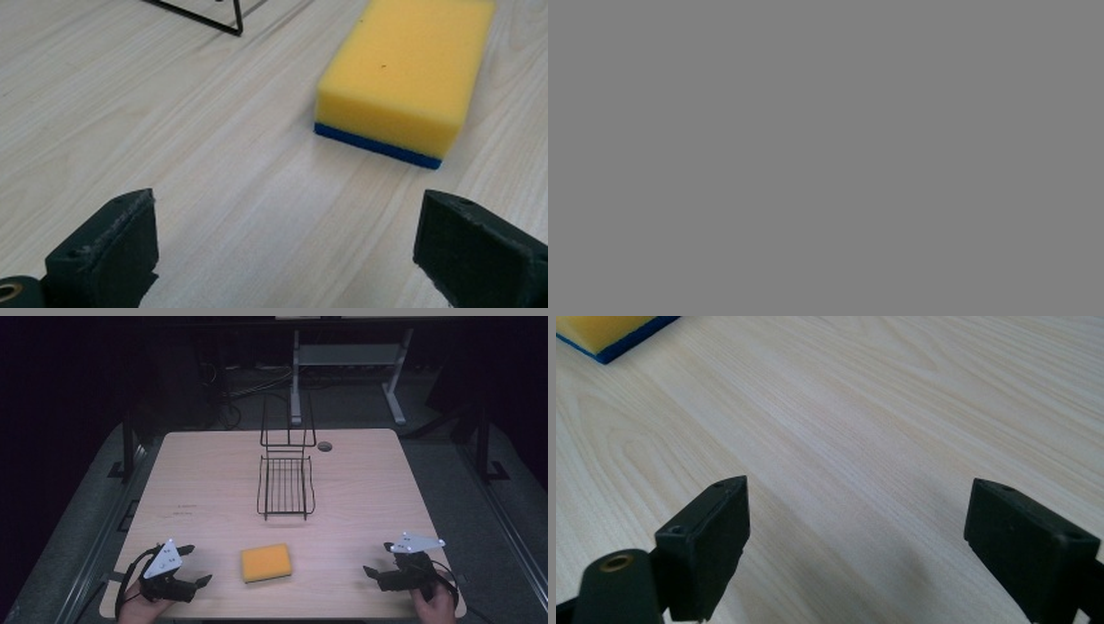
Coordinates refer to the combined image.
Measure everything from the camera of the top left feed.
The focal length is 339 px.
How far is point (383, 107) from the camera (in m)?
0.159
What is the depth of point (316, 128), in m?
0.190
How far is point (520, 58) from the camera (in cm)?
21.6
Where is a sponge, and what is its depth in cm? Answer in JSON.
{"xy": [405, 74], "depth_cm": 16.6}
